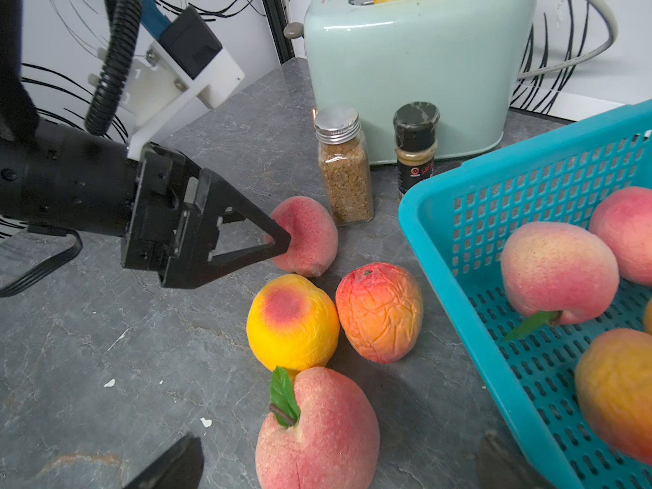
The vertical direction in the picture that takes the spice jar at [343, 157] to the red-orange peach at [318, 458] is down.
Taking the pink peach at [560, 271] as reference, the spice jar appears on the left side in the photo.
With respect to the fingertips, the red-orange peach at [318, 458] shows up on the left side of the frame.
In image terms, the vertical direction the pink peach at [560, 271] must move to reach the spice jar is up.
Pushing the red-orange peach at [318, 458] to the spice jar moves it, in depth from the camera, farther
